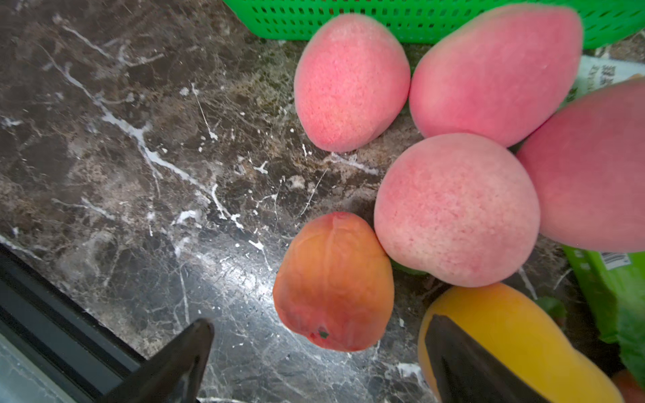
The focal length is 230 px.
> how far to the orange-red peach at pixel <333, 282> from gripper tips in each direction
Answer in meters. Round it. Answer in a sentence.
Go 0.01m to the right, 0.00m up and 0.02m forward.
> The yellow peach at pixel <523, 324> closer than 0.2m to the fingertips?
Yes
